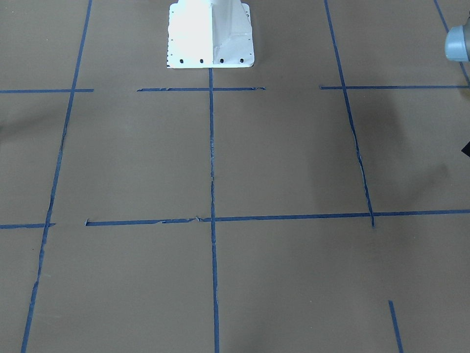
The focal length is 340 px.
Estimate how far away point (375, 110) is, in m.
0.994
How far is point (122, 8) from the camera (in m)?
1.116
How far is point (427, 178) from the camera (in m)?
0.915
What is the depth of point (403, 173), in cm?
91.5
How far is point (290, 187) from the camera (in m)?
0.879
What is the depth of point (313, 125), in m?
0.964
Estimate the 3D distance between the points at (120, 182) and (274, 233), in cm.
41.0
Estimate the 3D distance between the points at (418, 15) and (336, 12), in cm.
29.4
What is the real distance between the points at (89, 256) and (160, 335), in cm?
24.3
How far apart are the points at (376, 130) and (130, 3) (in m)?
0.883
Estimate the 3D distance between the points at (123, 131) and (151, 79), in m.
0.191
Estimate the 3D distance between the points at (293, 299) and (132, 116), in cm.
63.8
